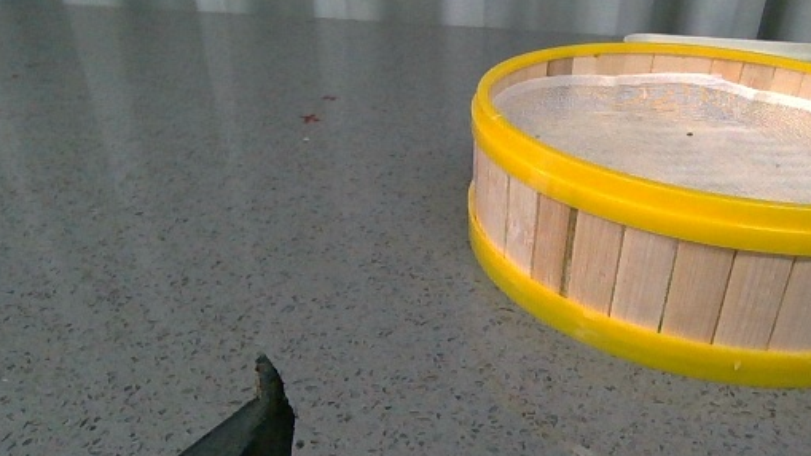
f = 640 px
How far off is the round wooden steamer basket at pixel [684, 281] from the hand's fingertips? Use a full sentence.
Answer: The distance separating the round wooden steamer basket from the fingertips is 118mm.
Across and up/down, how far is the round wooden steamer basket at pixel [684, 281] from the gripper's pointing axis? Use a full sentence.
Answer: Aligning the claw with the round wooden steamer basket at pixel [684, 281] in the tool frame takes 52mm right and 35mm down.
